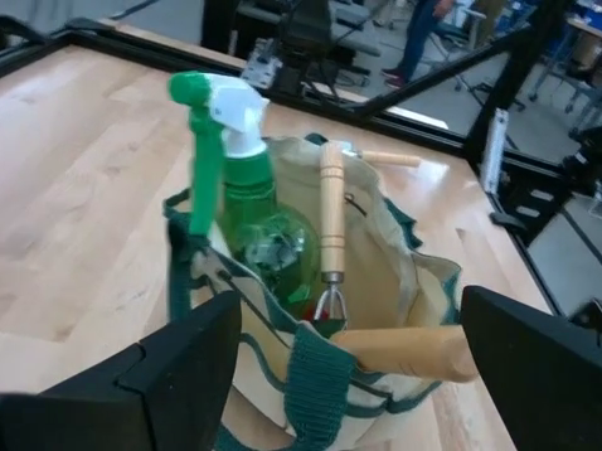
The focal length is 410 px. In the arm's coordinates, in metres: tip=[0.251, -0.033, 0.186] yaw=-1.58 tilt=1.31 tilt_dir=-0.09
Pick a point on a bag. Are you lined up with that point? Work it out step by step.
Bag: at (334, 408)
Spot straight below the gripper: (292, 409)
Offset right in the picture ≈ 0.014 m
Offset up in the picture ≈ 0.000 m
Picture right, in the arm's axes = (cos(yaw), sin(yaw)) = (cos(-1.58), sin(-1.58)) = (-0.009, -1.000)
Picture up, in the arm's axes = (-sin(yaw), cos(yaw)) = (1.000, -0.009)
Move = offset right × picture right + offset up × picture up = 0.014 × (-0.009, -1.000) + 0.000 × (1.000, -0.009) = (0.000, -0.014) m
Goal = tip + move = (0.251, -0.033) + (0.000, -0.014) = (0.251, -0.047) m
Distance to move = √(0.000² + (-0.014)²) = 0.014 m
Lined up (within 0.02 m)? 0.014 < 0.02, so yes
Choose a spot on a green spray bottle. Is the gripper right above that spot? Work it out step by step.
Green spray bottle: at (270, 233)
Spot straight below the gripper: (292, 409)
Offset right in the picture ≈ -0.013 m
Offset up in the picture ≈ 0.122 m
Picture right, in the arm's axes = (cos(yaw), sin(yaw)) = (cos(-1.58), sin(-1.58)) = (-0.009, -1.000)
Picture up, in the arm's axes = (-sin(yaw), cos(yaw)) = (1.000, -0.009)
Move = offset right × picture right + offset up × picture up = -0.013 × (-0.009, -1.000) + 0.122 × (1.000, -0.009) = (0.122, 0.012) m
Goal = tip + move = (0.251, -0.033) + (0.122, 0.012) = (0.373, -0.021) m
Distance to move = √(0.122² + 0.012²) = 0.123 m
Lined up (within 0.02 m)? 0.123 ≥ 0.02, so no
